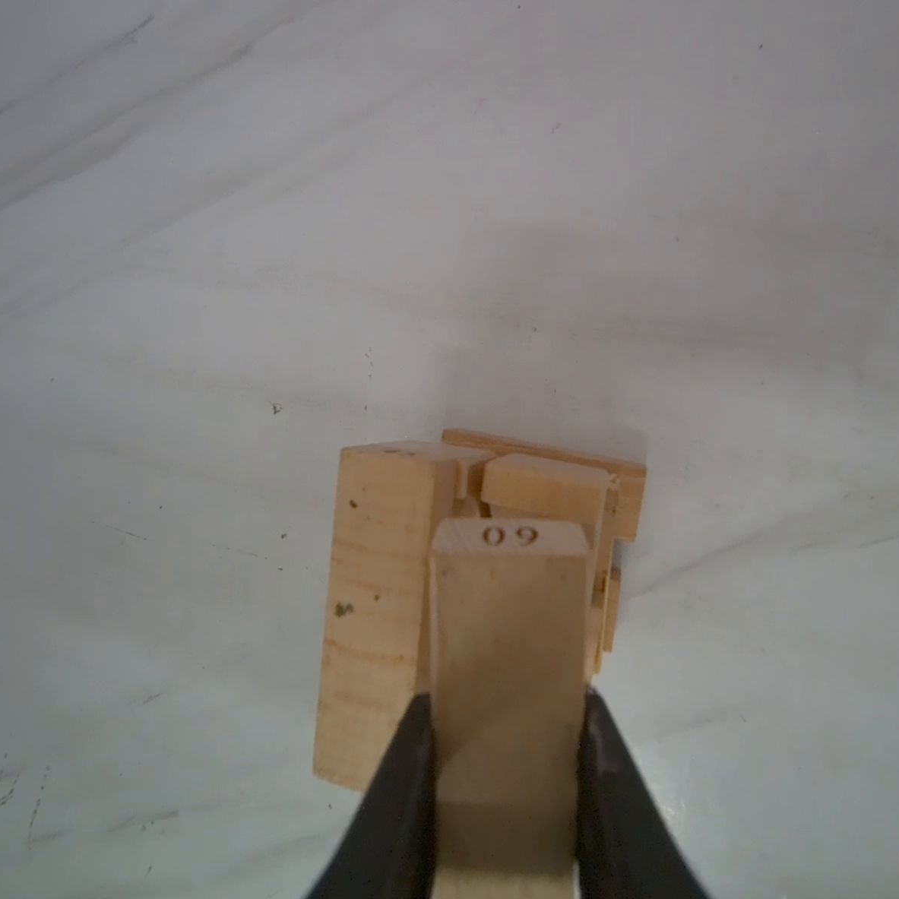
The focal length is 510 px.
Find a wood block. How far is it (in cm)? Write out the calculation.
Location: (512, 568)
Edge pixels: (433, 714), (582, 717)
Size in the image = √((582 − 433)² + (717 − 714)²) = 149 px
Real size ≈ 2.4 cm
Depth = focal length × real size / size in the image = 510 × 2.4 / 149 = 8.2 cm
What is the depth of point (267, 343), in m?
0.23
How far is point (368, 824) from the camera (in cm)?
6.5
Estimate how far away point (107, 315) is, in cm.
24.6
